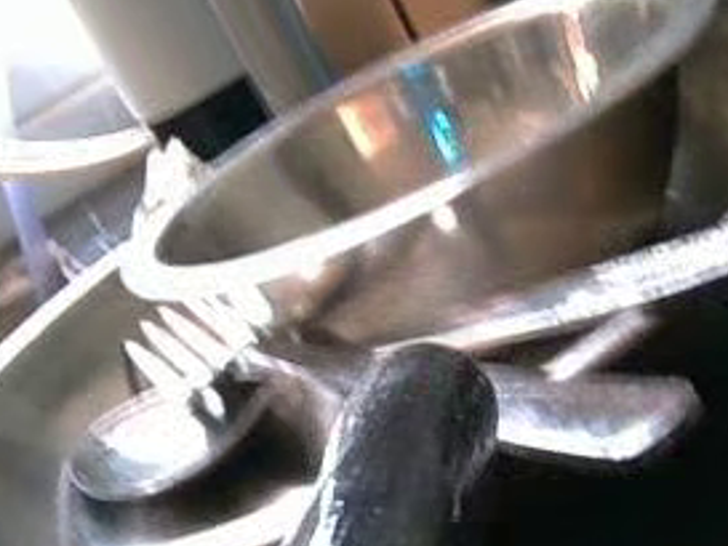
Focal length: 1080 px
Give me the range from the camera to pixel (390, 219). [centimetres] 17.2cm
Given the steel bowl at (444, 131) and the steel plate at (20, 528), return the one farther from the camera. the steel bowl
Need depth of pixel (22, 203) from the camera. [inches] 19.7in
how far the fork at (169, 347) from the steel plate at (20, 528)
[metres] 0.060m
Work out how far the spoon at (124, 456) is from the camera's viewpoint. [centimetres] 23.0cm
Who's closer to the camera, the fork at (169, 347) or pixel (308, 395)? pixel (308, 395)
